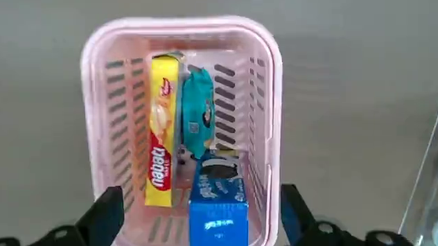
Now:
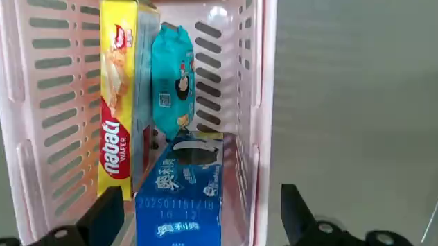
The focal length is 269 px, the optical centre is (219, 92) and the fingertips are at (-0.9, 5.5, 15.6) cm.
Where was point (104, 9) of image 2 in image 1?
[154, 66]
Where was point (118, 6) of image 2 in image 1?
[164, 64]
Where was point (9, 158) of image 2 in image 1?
[96, 179]
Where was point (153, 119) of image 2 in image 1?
[183, 142]
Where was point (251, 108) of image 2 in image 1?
[265, 139]
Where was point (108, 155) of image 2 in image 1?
[155, 173]
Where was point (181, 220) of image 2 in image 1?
[221, 218]
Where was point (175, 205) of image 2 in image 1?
[217, 208]
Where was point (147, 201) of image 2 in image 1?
[198, 206]
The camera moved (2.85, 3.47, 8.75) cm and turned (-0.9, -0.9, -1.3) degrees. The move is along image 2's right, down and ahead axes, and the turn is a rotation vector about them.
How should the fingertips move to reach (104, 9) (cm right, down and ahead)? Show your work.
In image 1: (154, 66)
Lens distortion: small
With the camera's turn undone = (154, 66) rotated by (0.9, 0.9, 1.3) degrees = (159, 60)
Parallax in x = 159 - 104 = 55 px
Pixels from centre = 159 - 219 = -60 px
Depth = (focal length * move right - pixels from centre * move ahead) / parallax = (269 * 2.85 - (-60) * 8.75) / 55 = (766.65 - (-525)) / 55 = 1291.65 / 55 = 23.5 cm
Right of the camera = (x - centre x) * depth / focal length = (104 - 219) * 23.5 / 269 = -10.0 cm
Down from the camera = (y - centre y) * depth / focal length = (9 - 92) * 23.5 / 269 = -7.3 cm
From the fingertips = (right, down, depth) - fingertips = (-10.0, -7.3, 23.5) - (-0.9, 5.5, 15.6) = (-9.1, -12.8, 7.9) cm
Would closing now pinch that exact spot? no
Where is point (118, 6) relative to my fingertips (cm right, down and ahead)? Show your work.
In image 1: (164, 64)
Lens distortion: small
With the camera's turn undone = (164, 64) rotated by (0.9, 0.9, 1.3) degrees = (169, 59)
Parallax in y = 59 - 6 = 53 px
Pixels from centre = 59 - 92 = -33 px
Depth = (focal length * move down - pixels from centre * move ahead) / parallax = (269 * 3.47 - (-33) * 8.75) / 53 = (933.43 - (-288.75)) / 53 = 1222.18 / 53 = 23.1 cm
Right of the camera = (x - centre x) * depth / focal length = (118 - 219) * 23.1 / 269 = -8.7 cm
Down from the camera = (y - centre y) * depth / focal length = (6 - 92) * 23.1 / 269 = -7.4 cm
From the fingertips = (right, down, depth) - fingertips = (-8.7, -7.4, 23.1) - (-0.9, 5.5, 15.6) = (-7.8, -12.9, 7.5) cm
Would closing now pinch that exact spot? no
